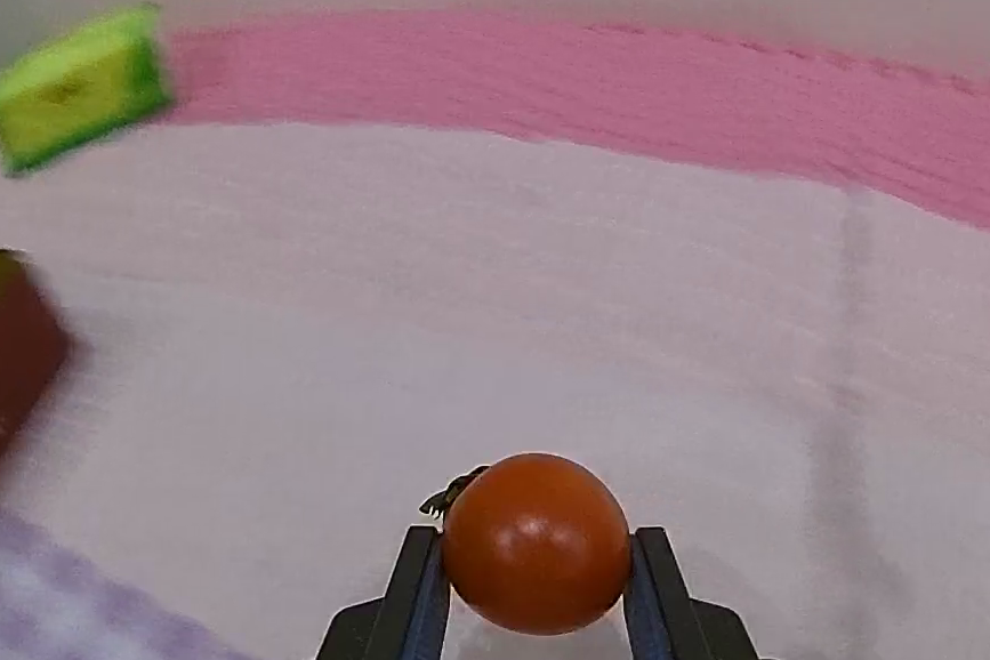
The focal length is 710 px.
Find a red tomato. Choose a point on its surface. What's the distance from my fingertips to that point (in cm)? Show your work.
Where the fingertips would meet: at (539, 559), depth ~ 12.9 cm
Red tomato: at (534, 537), depth ~ 10.7 cm
Ahead = object depth - fingertip depth = 10.7 - 12.9 = -2.2 cm
Right of the fingertips ~ -0.1 cm
Down from the fingertips ~ -1.0 cm
Straight-line distance = sqrt(ahead**2 + right**2 + down**2) = sqrt((-2.2)**2 + (-0.1)**2 + (-1.0)**2) = 2.4 cm
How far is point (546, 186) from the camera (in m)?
0.287
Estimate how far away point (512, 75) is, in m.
0.364
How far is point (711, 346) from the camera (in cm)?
22.0
